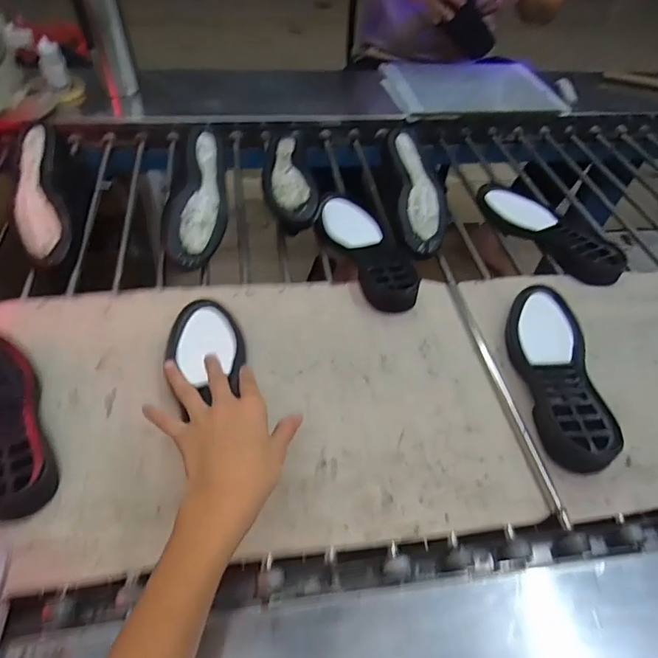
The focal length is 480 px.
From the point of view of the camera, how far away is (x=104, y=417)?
20.70 inches

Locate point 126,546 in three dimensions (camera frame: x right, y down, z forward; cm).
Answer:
(-18.3, 19.7, 43.6)

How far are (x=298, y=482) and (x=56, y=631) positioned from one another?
234 mm

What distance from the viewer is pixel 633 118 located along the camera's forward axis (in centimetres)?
103.2

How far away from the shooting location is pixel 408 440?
0.520 m

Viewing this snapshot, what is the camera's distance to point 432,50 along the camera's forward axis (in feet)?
3.893

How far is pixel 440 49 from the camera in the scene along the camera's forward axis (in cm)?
117.8

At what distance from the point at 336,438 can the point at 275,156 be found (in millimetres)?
489

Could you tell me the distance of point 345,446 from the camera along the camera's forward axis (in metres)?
0.511

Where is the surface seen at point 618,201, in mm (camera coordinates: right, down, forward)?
(508, -225, 847)

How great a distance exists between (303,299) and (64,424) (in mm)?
316

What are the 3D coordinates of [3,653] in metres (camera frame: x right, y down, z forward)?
(-0.245, 0.243, 0.362)

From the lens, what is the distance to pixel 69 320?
60.4 centimetres

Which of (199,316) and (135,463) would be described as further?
(199,316)

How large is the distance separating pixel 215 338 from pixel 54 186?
345mm

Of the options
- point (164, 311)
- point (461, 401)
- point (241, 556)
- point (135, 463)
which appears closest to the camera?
point (241, 556)

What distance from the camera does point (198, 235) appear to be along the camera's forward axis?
2.214 feet

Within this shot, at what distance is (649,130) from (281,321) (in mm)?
933

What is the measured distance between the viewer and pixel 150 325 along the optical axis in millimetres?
606

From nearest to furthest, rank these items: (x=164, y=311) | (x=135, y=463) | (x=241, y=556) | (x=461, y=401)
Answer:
1. (x=241, y=556)
2. (x=135, y=463)
3. (x=461, y=401)
4. (x=164, y=311)

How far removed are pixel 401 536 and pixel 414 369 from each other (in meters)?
0.197

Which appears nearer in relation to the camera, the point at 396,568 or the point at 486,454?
the point at 396,568
